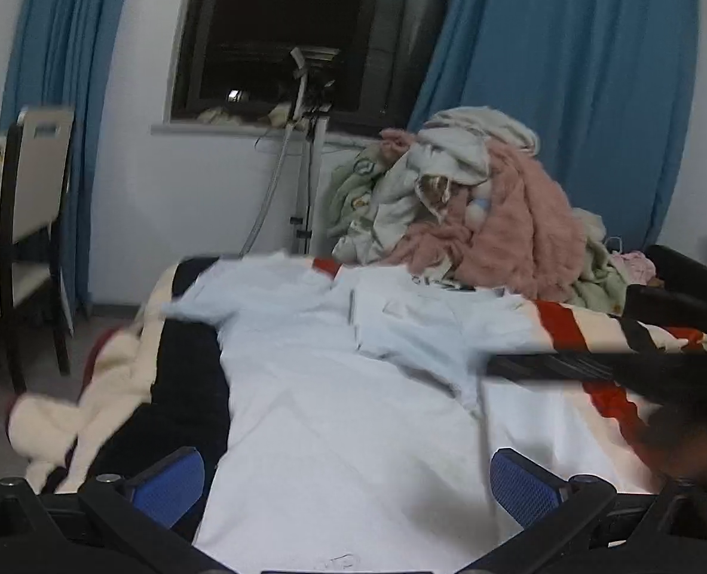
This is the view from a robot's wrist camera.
**Question:** I'm trying to tell which is farther from the camera, point <210, 227> or point <324, 305>.
**Answer:** Point <210, 227>.

**Question:** What is the depth value of point <576, 156>?
**Answer:** 174 cm.

**Question:** 100 cm — is point <628, 66> closer than that to the camera?
**Answer:** No.

**Question:** How much is the distance from point <324, 305> to point <576, 156>?
**Answer:** 167 cm.

